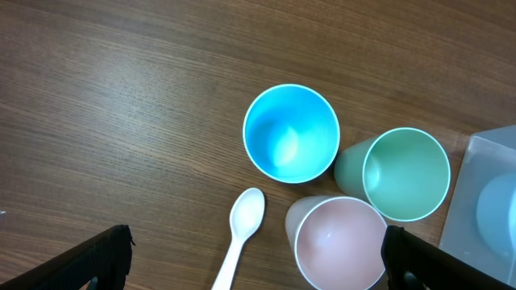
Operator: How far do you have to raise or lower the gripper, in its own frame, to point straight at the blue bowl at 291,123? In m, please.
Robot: down 0.029
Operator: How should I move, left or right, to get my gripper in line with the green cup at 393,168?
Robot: right
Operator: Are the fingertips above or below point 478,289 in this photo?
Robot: above
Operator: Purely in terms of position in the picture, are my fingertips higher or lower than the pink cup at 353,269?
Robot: higher
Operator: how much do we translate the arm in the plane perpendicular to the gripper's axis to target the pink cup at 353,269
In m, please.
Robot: right 0.079, down 0.113
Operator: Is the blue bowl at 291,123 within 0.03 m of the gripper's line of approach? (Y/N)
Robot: N
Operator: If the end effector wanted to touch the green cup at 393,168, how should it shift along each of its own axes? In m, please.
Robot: right 0.141, down 0.070, forward 0.164
